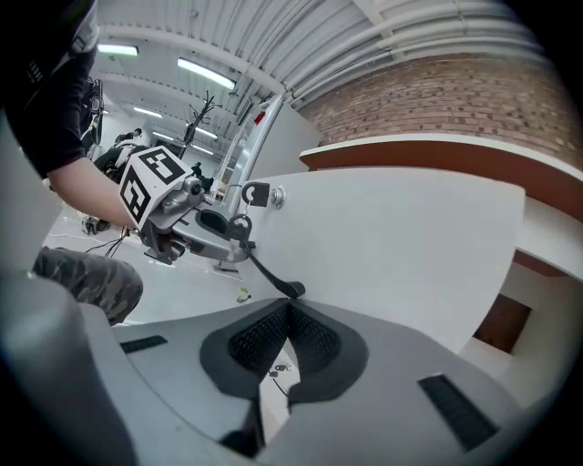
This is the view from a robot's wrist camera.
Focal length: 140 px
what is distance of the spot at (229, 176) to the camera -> 214.7 cm
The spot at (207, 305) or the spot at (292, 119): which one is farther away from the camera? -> The spot at (292, 119)
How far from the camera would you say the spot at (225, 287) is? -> 87.6 cm
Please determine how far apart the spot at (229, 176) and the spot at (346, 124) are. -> 191.0 cm
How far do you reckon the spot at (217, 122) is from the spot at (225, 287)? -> 552.5 cm
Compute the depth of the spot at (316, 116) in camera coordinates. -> 154.3 cm
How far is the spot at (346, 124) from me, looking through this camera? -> 109.6 cm
